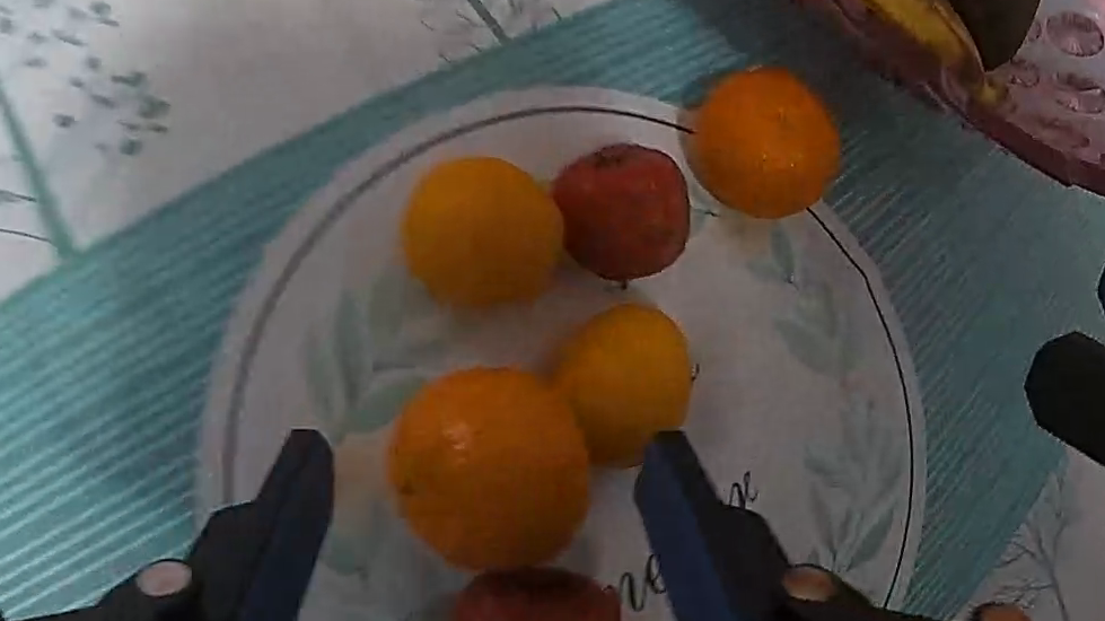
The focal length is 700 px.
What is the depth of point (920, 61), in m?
0.12
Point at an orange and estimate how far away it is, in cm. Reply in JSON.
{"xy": [490, 452], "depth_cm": 12.1}
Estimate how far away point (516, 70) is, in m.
0.18
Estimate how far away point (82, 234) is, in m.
0.15
